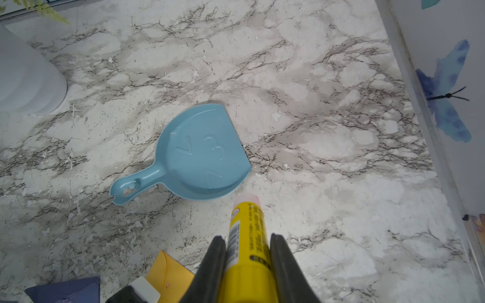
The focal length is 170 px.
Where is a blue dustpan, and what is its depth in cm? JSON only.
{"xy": [201, 165], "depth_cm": 28.0}
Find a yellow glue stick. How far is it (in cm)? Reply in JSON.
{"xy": [248, 285], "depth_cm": 5.9}
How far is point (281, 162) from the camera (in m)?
0.271
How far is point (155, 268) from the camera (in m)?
0.254
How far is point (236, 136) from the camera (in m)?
0.283
